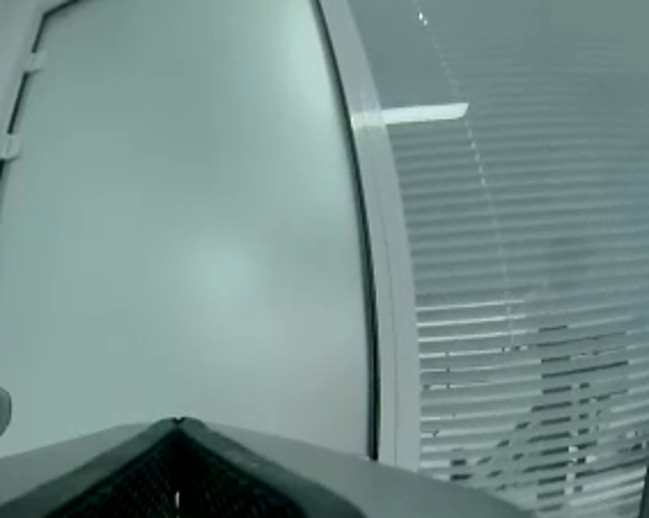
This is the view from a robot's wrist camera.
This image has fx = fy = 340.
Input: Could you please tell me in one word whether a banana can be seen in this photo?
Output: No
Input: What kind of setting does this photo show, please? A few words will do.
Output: Indoors, facing a closed door
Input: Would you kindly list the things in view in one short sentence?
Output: There is a pale door in a white frame, a glass pane with horizontal blinds, and part of a grey and black gripper.
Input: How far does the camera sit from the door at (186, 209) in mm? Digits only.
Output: 601
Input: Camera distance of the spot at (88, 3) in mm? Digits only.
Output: 782
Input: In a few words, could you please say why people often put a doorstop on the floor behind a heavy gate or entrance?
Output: To keep it from swinging
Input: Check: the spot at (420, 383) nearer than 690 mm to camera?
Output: yes
